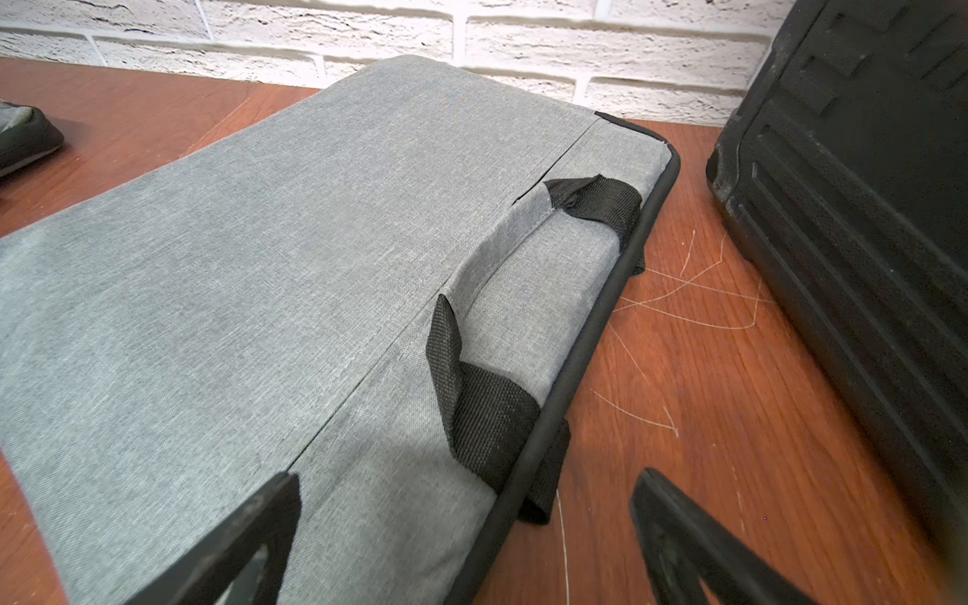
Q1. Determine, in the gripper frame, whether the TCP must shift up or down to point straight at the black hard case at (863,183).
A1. up

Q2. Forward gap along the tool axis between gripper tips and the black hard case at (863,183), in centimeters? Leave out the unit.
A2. 10.4

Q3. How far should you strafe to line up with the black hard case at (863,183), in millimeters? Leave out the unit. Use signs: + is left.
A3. -181

